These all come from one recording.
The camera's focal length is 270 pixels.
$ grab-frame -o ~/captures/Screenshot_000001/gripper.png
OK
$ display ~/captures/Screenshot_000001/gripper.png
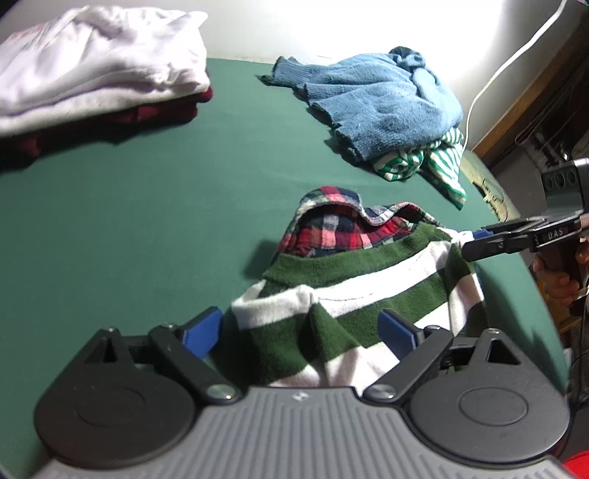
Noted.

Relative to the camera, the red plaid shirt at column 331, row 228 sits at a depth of 18.2 centimetres.
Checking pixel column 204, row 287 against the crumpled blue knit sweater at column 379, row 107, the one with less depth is pixel column 204, row 287.
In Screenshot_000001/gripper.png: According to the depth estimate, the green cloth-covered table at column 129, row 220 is 16.1 centimetres from the camera.
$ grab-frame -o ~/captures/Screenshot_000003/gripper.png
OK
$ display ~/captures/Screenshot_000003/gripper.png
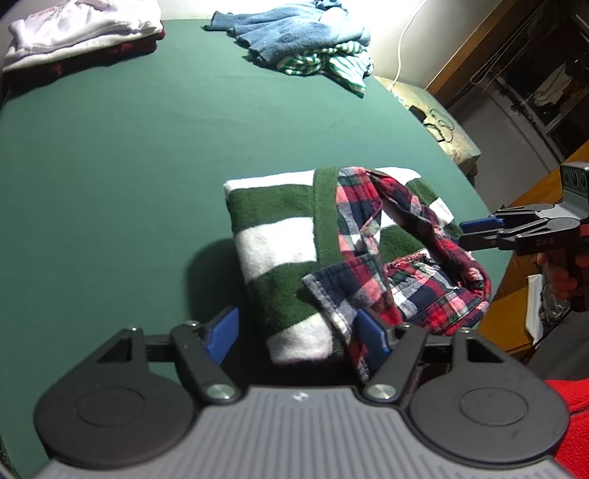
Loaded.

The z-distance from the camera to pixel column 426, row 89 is 129.2 centimetres.
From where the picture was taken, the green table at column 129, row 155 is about 21.7 centimetres away.
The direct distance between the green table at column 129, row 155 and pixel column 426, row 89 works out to 162.1 centimetres.
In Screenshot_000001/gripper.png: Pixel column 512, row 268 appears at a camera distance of 36.8 centimetres.
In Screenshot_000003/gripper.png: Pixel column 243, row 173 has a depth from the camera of 26.2 centimetres.
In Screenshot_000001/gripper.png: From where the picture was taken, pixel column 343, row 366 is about 14.3 centimetres away.
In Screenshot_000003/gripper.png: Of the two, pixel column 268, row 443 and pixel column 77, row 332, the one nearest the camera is pixel column 268, row 443.
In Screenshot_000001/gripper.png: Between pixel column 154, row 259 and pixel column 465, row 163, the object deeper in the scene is pixel column 465, row 163.
